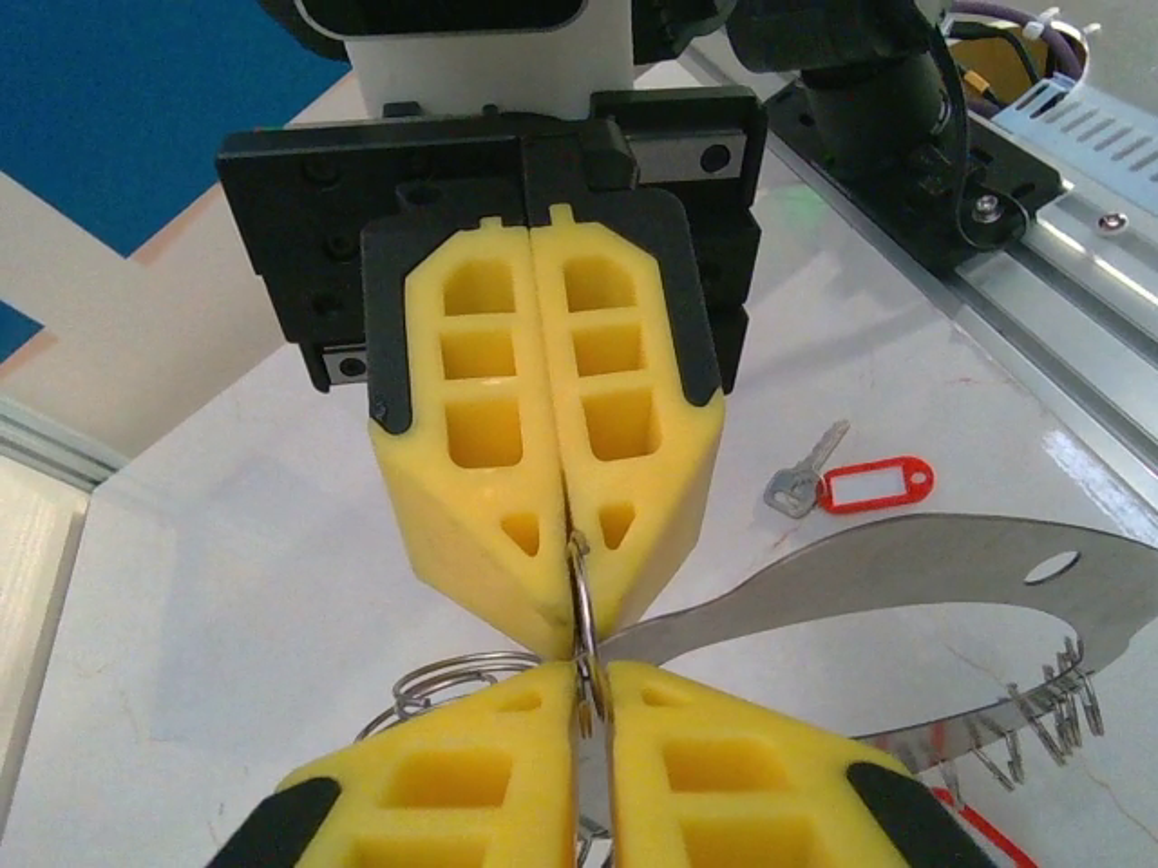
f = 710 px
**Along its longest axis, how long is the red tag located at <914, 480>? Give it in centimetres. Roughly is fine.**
5 centimetres

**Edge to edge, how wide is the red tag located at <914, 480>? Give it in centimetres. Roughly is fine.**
2 centimetres

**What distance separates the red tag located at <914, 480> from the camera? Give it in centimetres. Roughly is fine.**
30 centimetres

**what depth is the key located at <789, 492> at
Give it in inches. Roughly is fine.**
13 inches

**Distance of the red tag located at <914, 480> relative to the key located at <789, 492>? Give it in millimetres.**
53 millimetres

